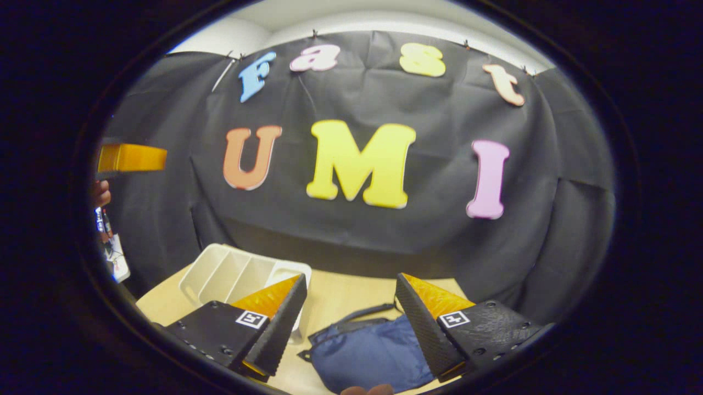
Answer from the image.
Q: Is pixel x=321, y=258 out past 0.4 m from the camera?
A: yep
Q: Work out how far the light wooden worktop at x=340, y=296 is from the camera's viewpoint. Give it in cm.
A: 58.5 cm
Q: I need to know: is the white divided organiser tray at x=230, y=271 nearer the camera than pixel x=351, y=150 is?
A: yep
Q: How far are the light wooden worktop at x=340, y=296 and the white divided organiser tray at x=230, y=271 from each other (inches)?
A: 15.2 in
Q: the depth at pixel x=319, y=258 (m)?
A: 0.704 m
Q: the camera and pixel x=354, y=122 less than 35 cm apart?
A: nope
